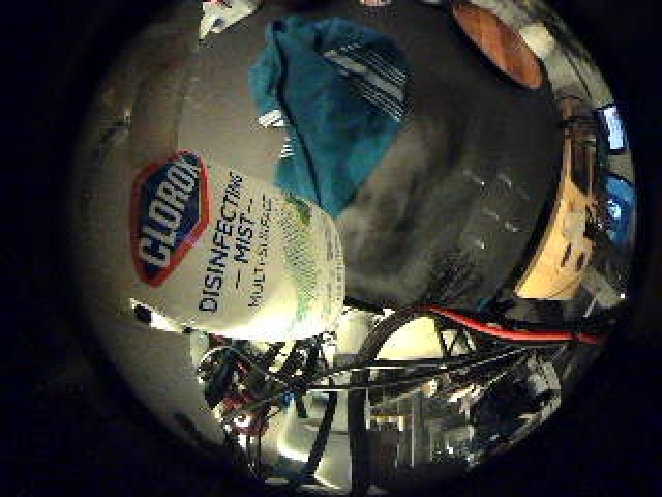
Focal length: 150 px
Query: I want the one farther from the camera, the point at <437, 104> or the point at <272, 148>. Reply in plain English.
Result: The point at <272, 148>, it's more distant.
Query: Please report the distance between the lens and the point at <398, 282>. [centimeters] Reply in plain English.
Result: Maybe 28.6 cm.
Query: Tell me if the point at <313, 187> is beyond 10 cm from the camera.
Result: yes
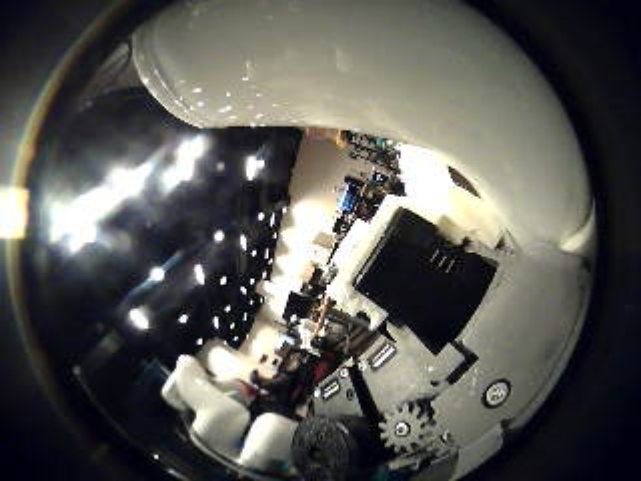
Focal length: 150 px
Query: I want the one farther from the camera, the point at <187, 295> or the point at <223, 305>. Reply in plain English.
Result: The point at <223, 305>, it's more distant.
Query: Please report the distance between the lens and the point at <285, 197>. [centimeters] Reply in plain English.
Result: Maybe 611.3 cm.
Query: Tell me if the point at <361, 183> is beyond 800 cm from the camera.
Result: no
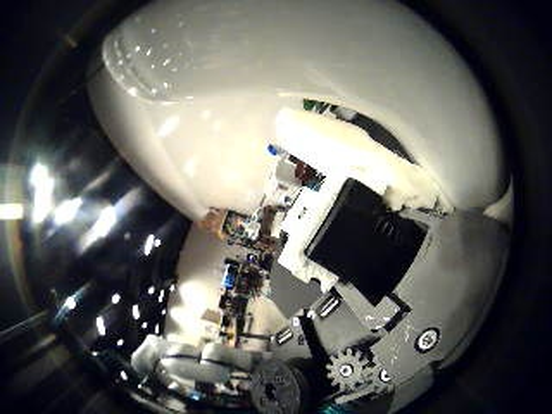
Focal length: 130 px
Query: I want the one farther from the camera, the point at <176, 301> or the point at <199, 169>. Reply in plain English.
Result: The point at <176, 301>, it's more distant.
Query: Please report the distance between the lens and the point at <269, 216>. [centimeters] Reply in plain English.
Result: Maybe 160.5 cm.
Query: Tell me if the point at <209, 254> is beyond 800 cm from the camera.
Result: no
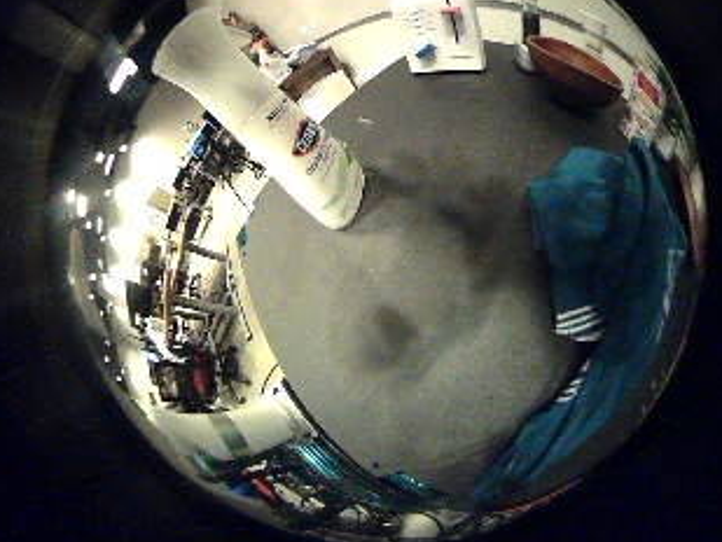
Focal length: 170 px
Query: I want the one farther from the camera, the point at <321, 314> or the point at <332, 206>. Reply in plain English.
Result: The point at <321, 314>, it's more distant.
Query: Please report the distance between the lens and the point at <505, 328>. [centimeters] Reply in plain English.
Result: Maybe 12.2 cm.
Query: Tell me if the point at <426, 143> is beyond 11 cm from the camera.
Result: yes
